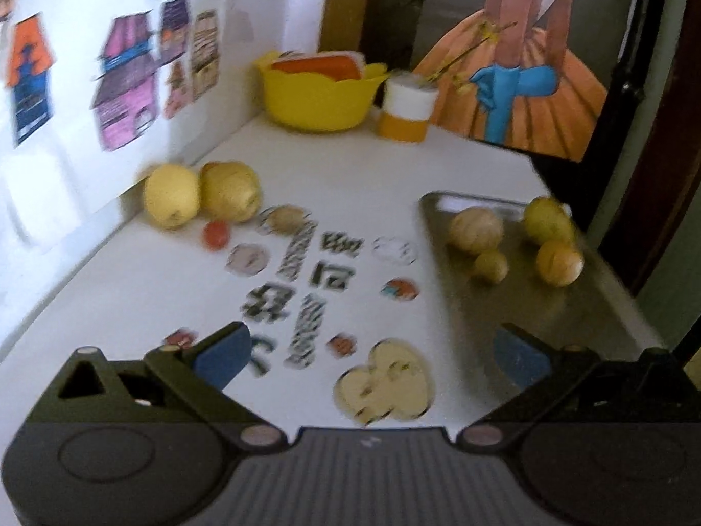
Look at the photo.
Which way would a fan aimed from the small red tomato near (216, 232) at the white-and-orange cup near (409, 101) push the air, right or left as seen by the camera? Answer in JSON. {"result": "right"}
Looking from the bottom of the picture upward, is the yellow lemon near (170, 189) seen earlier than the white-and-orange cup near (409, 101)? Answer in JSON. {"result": "yes"}
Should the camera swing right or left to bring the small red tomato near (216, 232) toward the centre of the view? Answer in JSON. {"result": "left"}
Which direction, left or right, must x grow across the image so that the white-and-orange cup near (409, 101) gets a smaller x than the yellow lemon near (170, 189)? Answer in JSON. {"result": "left"}
